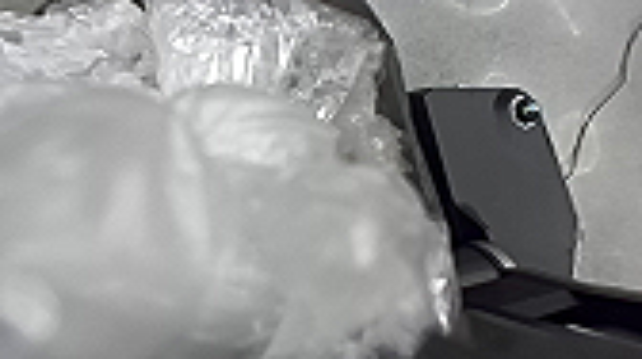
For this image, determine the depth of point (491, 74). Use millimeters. ~941 mm.
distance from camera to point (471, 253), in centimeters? ~43.3 cm.
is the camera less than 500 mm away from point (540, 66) No.
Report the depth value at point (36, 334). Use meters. ~0.136 m.
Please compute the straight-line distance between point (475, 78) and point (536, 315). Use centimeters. ~79.2 cm.
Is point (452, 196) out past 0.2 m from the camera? Yes.
